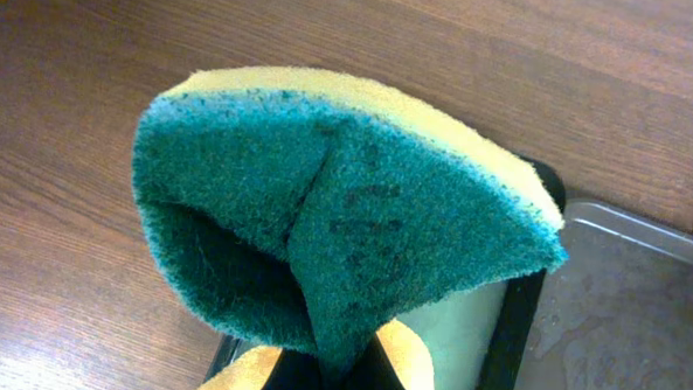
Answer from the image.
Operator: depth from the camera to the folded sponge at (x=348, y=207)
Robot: Looks like 6.1 cm.
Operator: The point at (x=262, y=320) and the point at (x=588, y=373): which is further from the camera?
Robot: The point at (x=588, y=373), I'd say.
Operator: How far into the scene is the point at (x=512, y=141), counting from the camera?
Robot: About 32.6 cm.
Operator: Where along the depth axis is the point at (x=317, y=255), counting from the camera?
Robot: Estimated at 6.7 cm.
